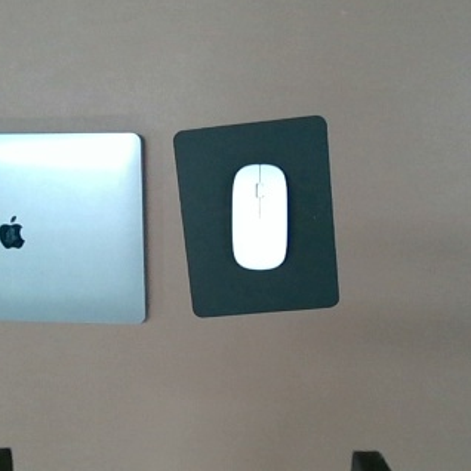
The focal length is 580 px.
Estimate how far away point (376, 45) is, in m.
0.586
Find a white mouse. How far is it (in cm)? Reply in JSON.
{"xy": [261, 194], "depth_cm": 60.7}
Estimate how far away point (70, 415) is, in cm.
68.7
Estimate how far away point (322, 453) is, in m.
0.672
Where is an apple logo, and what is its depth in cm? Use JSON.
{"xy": [11, 239], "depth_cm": 64.4}
